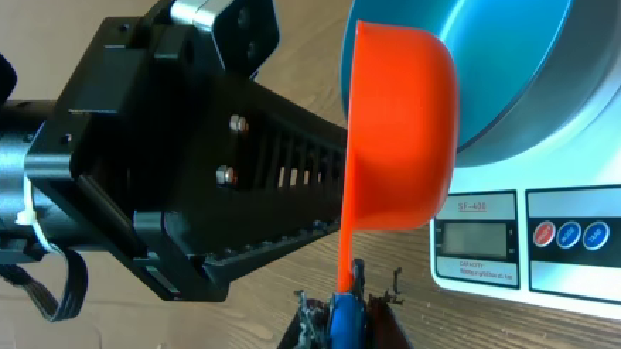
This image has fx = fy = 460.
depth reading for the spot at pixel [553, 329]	239 mm.
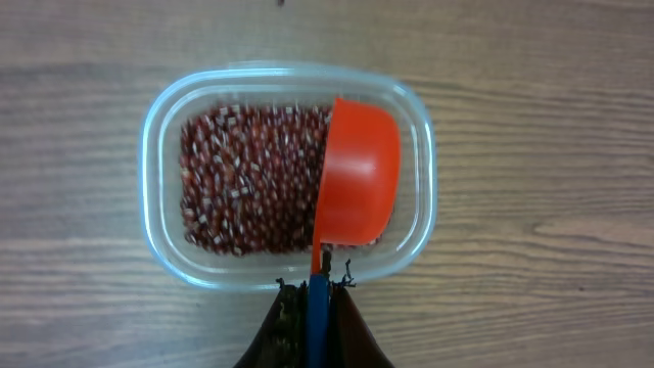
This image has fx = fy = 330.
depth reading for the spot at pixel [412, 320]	269 mm.
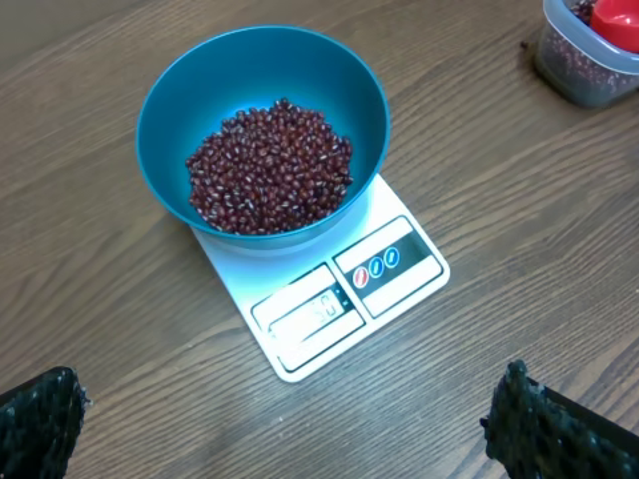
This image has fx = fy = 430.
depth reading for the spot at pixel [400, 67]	431 mm.
